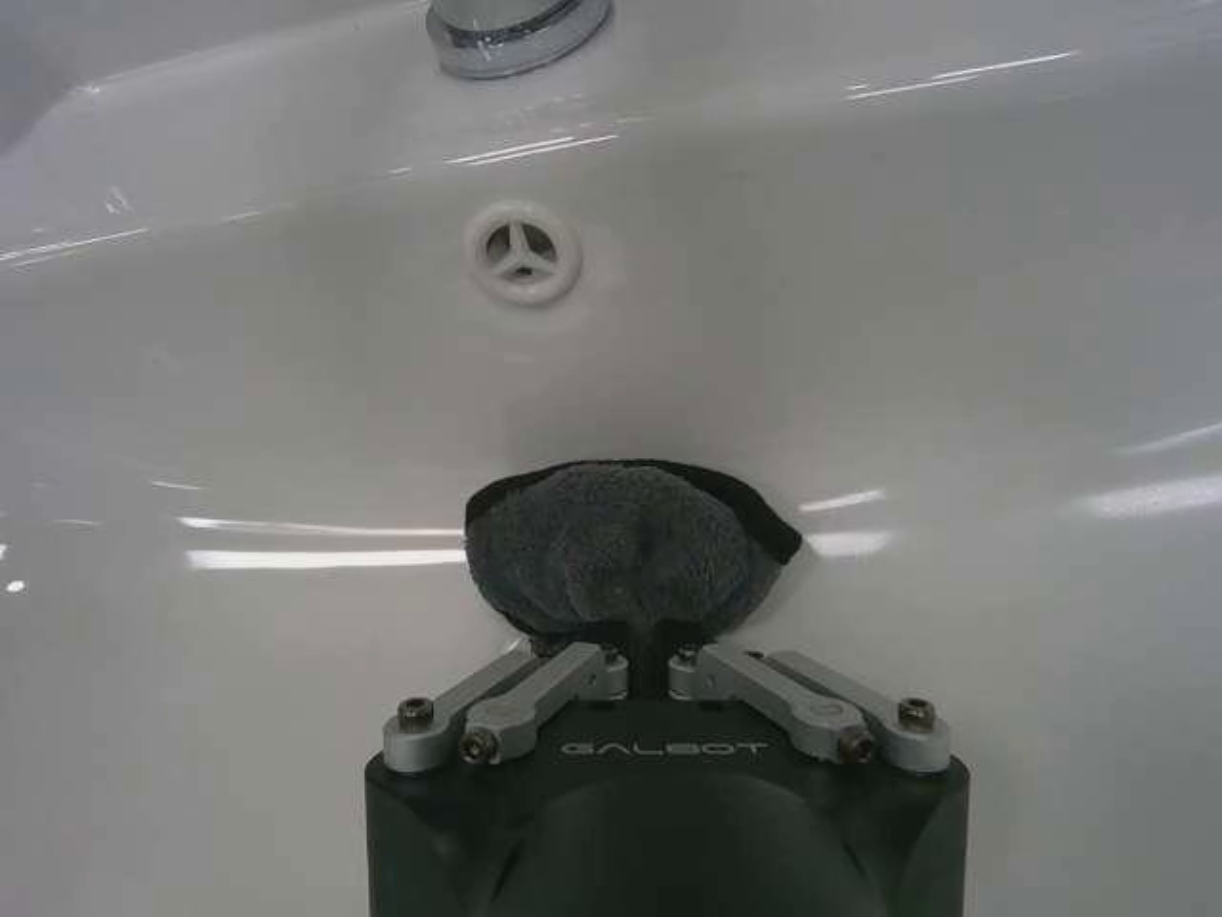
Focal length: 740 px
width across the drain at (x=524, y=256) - 2.7 cm
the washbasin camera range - 17.0 cm
